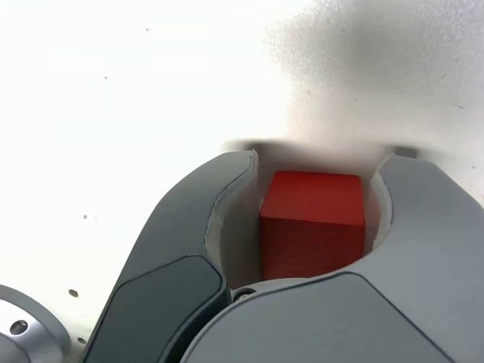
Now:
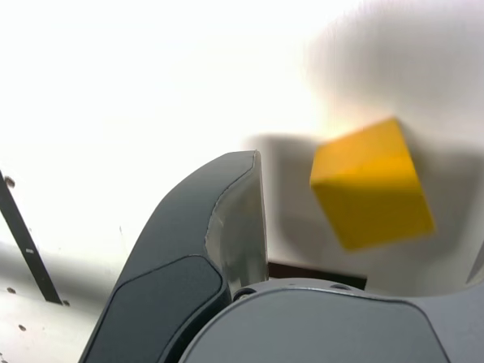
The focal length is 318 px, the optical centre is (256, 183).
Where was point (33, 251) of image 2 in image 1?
hidden
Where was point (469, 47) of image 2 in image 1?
out of view
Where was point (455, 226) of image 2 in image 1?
out of view
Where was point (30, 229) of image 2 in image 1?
hidden
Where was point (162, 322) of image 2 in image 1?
on the gripper
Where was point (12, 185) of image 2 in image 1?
hidden
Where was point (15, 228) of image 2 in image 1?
hidden
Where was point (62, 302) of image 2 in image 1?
out of view
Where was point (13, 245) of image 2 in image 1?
hidden
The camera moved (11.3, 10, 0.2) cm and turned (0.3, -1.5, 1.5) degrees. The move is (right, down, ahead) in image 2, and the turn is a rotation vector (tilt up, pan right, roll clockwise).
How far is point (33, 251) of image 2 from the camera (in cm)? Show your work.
Match in image 1: hidden, so can't triangulate
Estimated depth ≈ 27.4 cm
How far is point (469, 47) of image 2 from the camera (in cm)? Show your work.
Match in image 1: out of view, so can't triangulate
Estimated depth ≈ 13.0 cm
